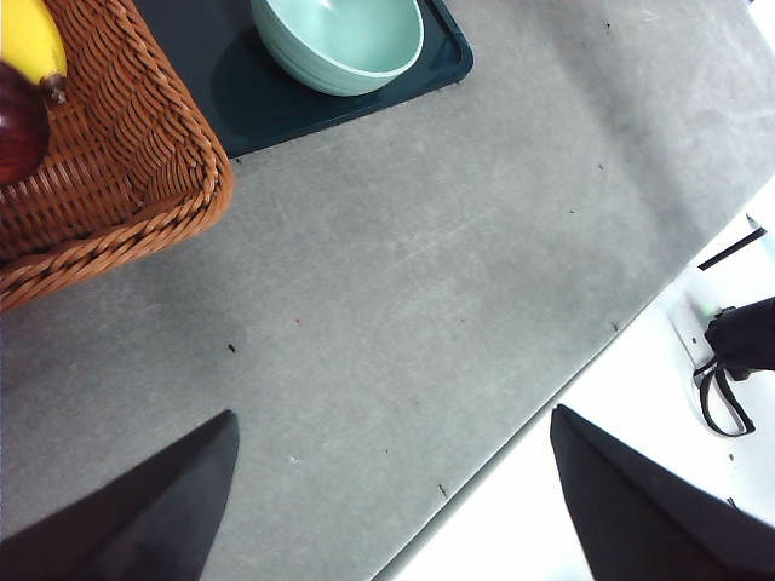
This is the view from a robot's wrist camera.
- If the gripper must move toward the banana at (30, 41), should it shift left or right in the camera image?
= left
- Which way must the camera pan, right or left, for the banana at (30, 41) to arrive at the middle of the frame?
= left
